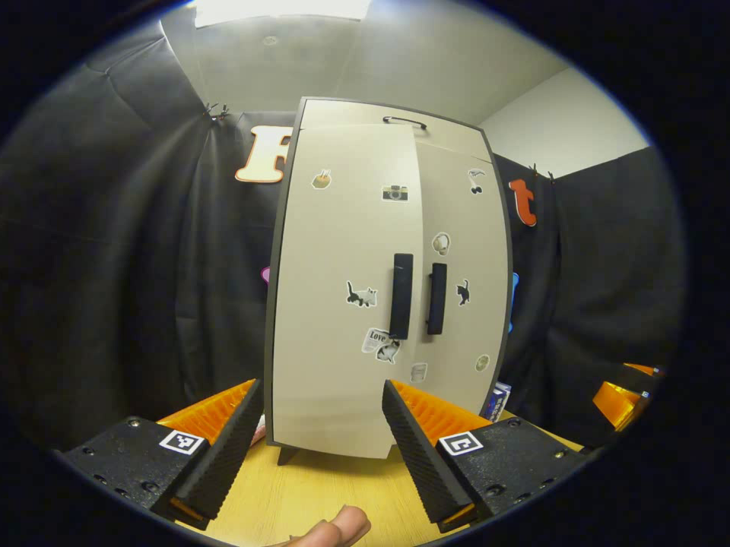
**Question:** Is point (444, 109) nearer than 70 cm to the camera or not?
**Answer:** nope

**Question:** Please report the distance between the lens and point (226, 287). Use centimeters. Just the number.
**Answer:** 71.2

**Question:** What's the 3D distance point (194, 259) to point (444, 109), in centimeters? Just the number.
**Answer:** 223.2

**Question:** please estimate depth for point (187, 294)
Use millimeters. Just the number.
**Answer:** 623

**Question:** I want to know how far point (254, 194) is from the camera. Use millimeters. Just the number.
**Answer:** 737

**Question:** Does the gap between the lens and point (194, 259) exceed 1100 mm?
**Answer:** nope

